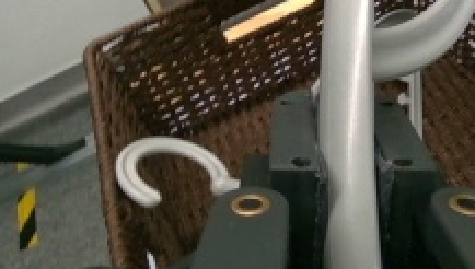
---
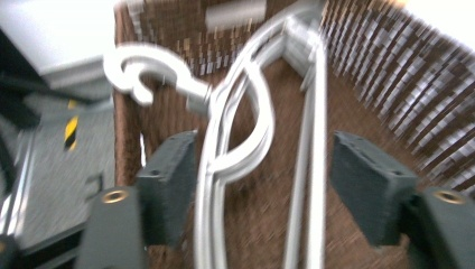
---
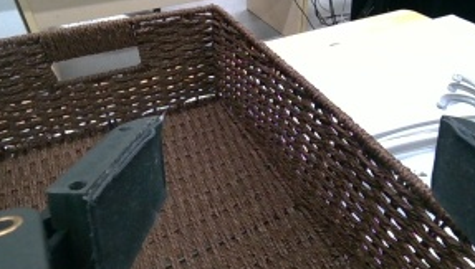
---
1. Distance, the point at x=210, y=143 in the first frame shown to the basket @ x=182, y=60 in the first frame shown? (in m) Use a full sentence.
The basket @ x=182, y=60 in the first frame shown lies at a distance from the point at x=210, y=143 in the first frame shown of about 0.075 m.
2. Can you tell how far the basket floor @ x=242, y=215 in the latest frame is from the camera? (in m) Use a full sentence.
The basket floor @ x=242, y=215 in the latest frame appears at a camera distance of 0.304 m.
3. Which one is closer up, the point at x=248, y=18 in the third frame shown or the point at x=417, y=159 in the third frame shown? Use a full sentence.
The nearer to the camera, of the point at x=248, y=18 in the third frame shown and the point at x=417, y=159 in the third frame shown, is the point at x=417, y=159 in the third frame shown.
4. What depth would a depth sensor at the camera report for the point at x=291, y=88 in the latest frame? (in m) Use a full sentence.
From the lens, the point at x=291, y=88 in the latest frame is about 0.266 m away.
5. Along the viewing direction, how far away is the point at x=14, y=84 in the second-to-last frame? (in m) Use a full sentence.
The camera is separated from the point at x=14, y=84 in the second-to-last frame by 0.981 m.
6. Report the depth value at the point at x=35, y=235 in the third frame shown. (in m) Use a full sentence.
The camera sees the point at x=35, y=235 in the third frame shown at a depth of 0.064 m.
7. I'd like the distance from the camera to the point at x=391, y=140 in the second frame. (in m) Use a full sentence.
Measured from the camera, the point at x=391, y=140 in the second frame is 0.268 m away.
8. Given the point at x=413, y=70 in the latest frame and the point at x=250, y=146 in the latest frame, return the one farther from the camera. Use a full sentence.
Of the point at x=413, y=70 in the latest frame and the point at x=250, y=146 in the latest frame, the one farther from the camera is the point at x=413, y=70 in the latest frame.
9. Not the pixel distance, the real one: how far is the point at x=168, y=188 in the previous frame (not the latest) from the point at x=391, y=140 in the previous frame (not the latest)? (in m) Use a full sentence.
The straight-line distance between the point at x=168, y=188 in the previous frame (not the latest) and the point at x=391, y=140 in the previous frame (not the latest) is 0.274 m.
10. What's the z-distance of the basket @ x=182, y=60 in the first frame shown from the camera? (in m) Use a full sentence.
From where the picture was taken, the basket @ x=182, y=60 in the first frame shown is about 0.368 m away.
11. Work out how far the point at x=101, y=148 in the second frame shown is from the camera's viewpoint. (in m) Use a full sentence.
Seen from the camera, the point at x=101, y=148 in the second frame shown lies at a depth of 1.042 m.
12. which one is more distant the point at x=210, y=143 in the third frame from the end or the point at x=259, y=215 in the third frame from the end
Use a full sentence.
Between the point at x=210, y=143 in the third frame from the end and the point at x=259, y=215 in the third frame from the end, the object deeper in the scene is the point at x=210, y=143 in the third frame from the end.
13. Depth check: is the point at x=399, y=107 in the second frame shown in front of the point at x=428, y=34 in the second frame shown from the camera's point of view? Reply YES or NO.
NO.
